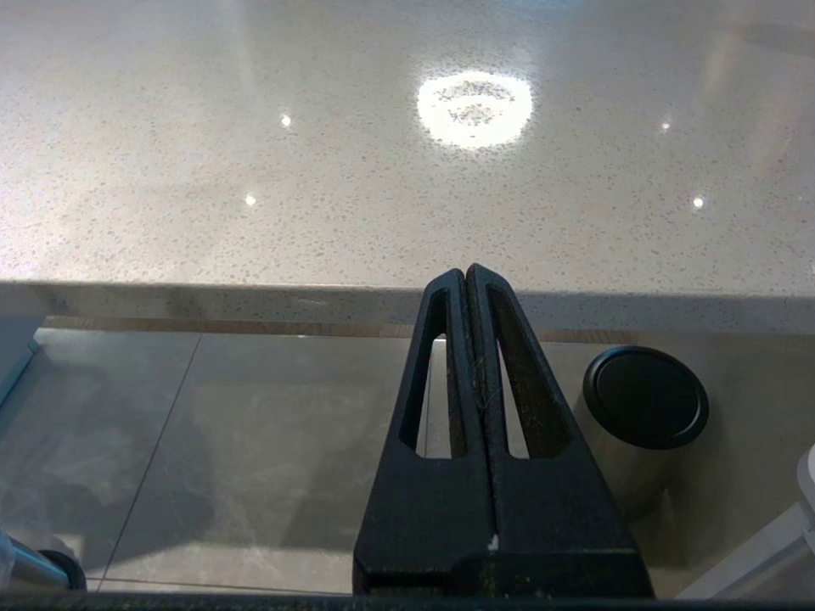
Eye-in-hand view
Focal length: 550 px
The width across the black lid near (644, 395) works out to 199 mm.
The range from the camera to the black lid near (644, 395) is 909 mm.
